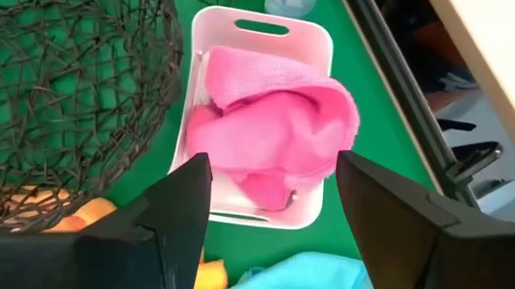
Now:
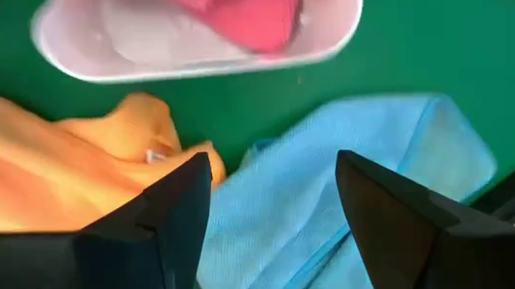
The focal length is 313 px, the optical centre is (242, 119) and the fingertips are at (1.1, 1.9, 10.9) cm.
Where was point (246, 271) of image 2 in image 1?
out of view
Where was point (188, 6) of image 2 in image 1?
[234, 179]
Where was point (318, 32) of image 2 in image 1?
[299, 211]
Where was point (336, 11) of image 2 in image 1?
[309, 203]
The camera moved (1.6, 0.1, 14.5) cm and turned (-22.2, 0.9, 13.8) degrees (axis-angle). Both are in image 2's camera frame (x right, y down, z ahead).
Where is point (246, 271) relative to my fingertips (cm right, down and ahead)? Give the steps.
Same point in image 1: out of view, so can't triangulate
Estimated depth ≈ 22.4 cm
Right of the camera = (x - centre x) × depth / focal length = (246 - 242) × 22.4 / 313 = 0.3 cm
Down from the camera = (y - centre y) × depth / focal length = (271 - 119) × 22.4 / 313 = 10.9 cm
From the fingertips = (right, down, depth) - fingertips = (0.3, 10.9, 22.4) - (1.1, 1.9, 10.9) = (-0.8, 9.0, 11.5) cm
Would closing now pinch that exact spot? no
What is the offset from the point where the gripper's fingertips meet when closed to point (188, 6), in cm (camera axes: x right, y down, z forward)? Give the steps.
Same point in image 1: (234, 179)
Lens distortion: small
With the camera's turn undone = (234, 179) rotated by (22.2, -0.9, -13.8) degrees = (229, 58)
Parallax in y = 58 - 6 = 52 px
Pixels from centre = 58 - 119 = -61 px
Depth = (focal length × move down - pixels from centre × move ahead) / parallax = (313 × 0.1 - (-61) × 14.5) / 52 = (31.3 - (-884.5)) / 52 = 915.8 / 52 = 17.6 cm
Right of the camera = (x - centre x) × depth / focal length = (188 - 242) × 17.6 / 313 = -3.0 cm
Down from the camera = (y - centre y) × depth / focal length = (6 - 119) × 17.6 / 313 = -6.4 cm
From the fingertips = (right, down, depth) - fingertips = (-3.0, -6.4, 17.6) - (1.1, 1.9, 10.9) = (-4.1, -8.3, 6.7) cm
Would closing now pinch that exact spot? no
